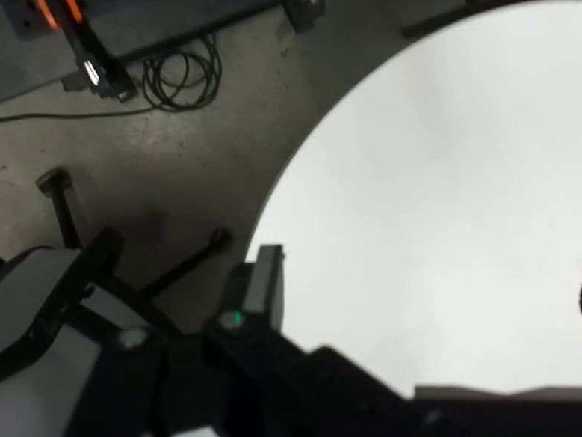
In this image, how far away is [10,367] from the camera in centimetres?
63.6

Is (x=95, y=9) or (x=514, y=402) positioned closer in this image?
(x=514, y=402)

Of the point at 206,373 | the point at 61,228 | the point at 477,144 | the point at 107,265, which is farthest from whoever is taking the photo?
the point at 61,228

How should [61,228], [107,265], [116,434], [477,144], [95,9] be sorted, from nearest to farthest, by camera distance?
1. [116,434]
2. [95,9]
3. [477,144]
4. [107,265]
5. [61,228]

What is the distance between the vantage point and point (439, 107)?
2.234 feet

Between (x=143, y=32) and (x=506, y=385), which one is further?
(x=506, y=385)

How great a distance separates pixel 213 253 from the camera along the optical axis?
1470 mm

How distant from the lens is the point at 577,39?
68.3cm

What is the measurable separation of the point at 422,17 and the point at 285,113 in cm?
44.5

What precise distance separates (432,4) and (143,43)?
1.10 m

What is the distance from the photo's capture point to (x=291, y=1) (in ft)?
1.83

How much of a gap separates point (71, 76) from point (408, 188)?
40.3 centimetres

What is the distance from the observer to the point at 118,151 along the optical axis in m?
1.41

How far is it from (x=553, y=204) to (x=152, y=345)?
0.72m

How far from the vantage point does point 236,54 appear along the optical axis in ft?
4.53

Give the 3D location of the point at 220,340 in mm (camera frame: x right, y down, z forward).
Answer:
(-14, 24, 112)

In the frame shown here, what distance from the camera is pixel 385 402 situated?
3.40 inches

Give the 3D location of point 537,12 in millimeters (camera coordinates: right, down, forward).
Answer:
(315, -263, 674)

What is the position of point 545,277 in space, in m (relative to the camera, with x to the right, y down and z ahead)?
(0.354, 0.082, 0.741)

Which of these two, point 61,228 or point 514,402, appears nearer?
point 514,402

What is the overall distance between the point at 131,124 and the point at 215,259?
407 millimetres

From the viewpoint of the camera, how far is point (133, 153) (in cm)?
141.1

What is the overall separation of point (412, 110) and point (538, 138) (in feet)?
0.59
